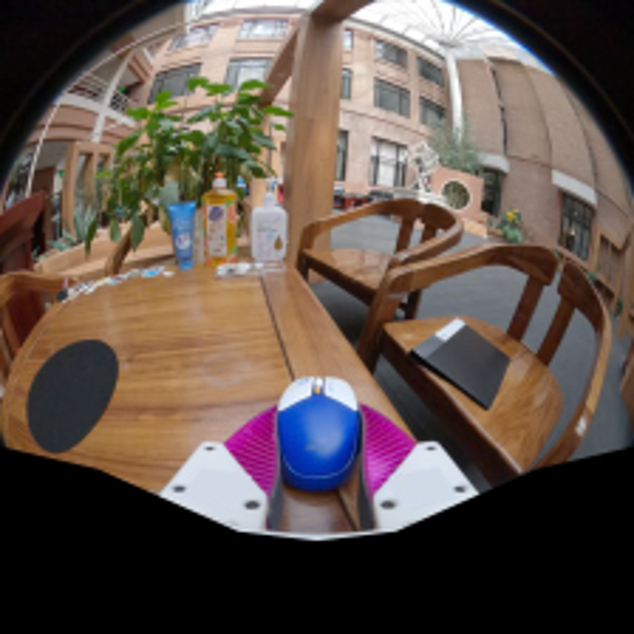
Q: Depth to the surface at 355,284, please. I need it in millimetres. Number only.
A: 928
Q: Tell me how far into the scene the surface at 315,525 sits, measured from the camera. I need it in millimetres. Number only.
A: 123
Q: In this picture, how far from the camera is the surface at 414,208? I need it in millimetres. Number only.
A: 1209
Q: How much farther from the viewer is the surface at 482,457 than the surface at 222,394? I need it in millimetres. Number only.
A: 115
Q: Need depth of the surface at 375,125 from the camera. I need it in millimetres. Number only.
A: 5457
